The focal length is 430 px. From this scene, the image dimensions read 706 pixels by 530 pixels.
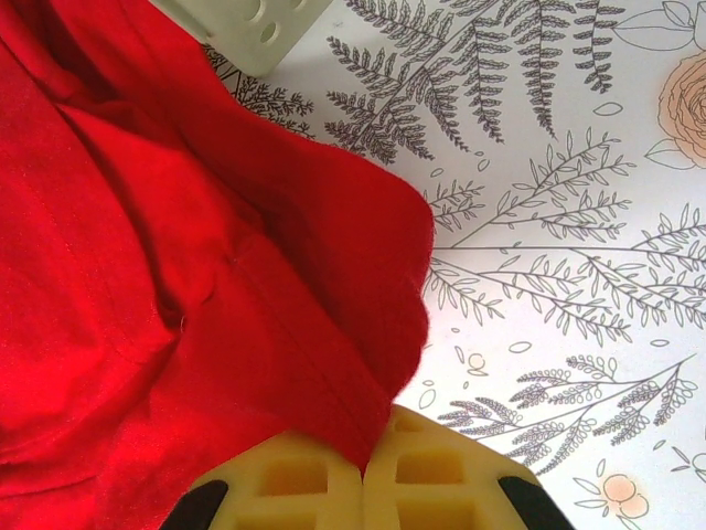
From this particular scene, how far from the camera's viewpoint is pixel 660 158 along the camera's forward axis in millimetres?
148

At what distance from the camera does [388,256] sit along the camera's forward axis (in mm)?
121

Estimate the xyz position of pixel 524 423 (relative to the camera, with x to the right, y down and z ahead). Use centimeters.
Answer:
(6.2, 5.9, 15.9)

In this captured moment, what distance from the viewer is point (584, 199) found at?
15.3 cm

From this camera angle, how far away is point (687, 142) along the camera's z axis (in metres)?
0.147

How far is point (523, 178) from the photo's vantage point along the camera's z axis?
15.6 centimetres

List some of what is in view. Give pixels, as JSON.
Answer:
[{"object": "red t-shirt", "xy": [220, 287]}]

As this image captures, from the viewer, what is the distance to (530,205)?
6.13 inches

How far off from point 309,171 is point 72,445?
0.442 feet

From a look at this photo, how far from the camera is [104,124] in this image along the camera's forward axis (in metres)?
0.144

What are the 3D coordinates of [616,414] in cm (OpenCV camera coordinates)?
(9.3, 5.4, 15.3)

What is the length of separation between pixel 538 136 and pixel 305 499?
143mm

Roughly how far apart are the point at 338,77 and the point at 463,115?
50 mm

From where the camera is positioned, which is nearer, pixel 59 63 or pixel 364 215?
pixel 364 215

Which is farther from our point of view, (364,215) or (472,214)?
(472,214)

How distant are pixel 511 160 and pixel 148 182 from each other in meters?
0.127

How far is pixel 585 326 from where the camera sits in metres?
0.154
